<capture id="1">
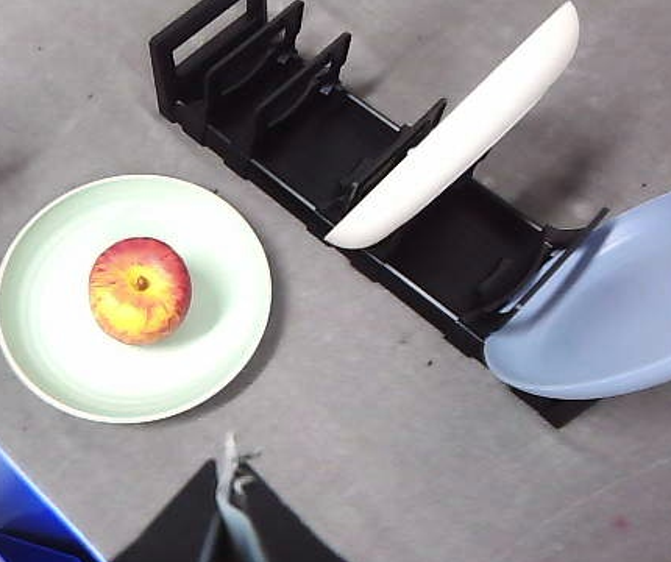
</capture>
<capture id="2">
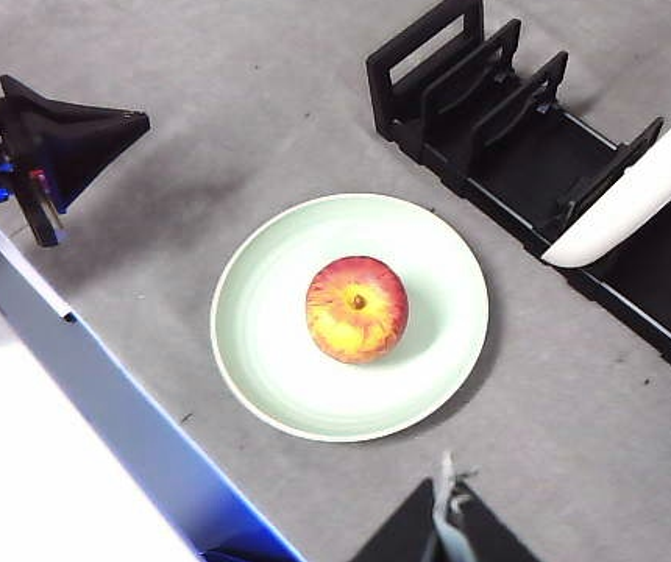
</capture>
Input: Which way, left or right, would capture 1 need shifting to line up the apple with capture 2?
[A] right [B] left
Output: A
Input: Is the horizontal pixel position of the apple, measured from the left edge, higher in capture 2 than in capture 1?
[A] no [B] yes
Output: B
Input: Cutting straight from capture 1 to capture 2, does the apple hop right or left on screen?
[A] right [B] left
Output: A
